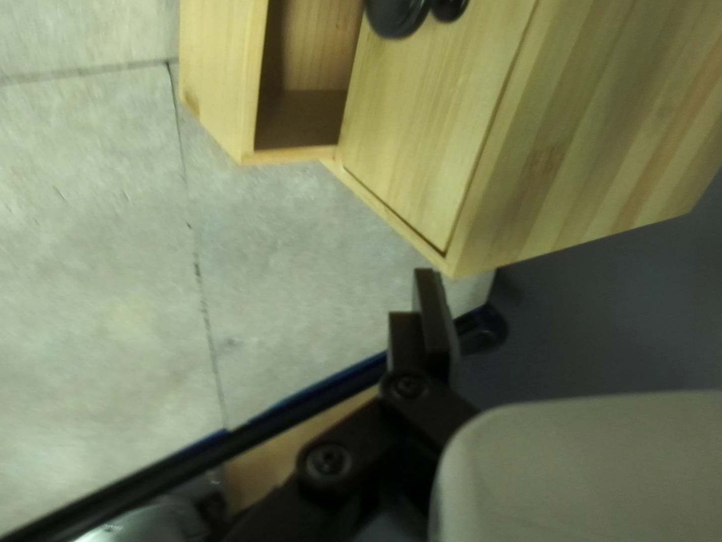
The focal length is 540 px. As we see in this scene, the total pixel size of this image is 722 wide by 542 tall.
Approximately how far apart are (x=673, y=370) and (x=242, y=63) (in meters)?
0.472

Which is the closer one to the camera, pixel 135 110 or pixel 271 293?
pixel 135 110

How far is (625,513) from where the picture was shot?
2.52 inches

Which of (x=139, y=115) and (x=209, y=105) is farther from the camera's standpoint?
(x=139, y=115)

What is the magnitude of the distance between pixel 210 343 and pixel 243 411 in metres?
0.095

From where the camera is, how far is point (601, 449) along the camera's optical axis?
72 mm

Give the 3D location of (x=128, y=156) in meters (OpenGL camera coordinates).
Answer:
(-0.116, 0.057, -0.271)

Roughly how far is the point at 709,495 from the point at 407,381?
5.4 cm

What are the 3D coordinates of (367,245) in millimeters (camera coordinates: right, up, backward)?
(5, 20, -418)

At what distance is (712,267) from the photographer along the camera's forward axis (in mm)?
433

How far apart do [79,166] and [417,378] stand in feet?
0.732

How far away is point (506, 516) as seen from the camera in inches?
2.60

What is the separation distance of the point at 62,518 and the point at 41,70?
33.1 cm

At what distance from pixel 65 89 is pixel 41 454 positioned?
24.6 centimetres

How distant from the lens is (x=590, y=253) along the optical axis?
1.668 feet

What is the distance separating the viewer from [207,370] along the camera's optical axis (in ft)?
1.312

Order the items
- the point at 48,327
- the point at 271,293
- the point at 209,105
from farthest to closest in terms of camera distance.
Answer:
the point at 271,293
the point at 48,327
the point at 209,105

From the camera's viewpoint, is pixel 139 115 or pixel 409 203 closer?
pixel 409 203

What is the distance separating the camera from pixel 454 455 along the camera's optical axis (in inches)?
3.02

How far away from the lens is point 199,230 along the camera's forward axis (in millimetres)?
321

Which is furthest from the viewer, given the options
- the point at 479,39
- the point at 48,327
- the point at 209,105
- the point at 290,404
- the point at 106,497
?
the point at 290,404

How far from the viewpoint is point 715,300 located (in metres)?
0.439

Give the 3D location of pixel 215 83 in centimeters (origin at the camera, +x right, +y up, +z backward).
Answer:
(-5.9, 7.7, -22.0)
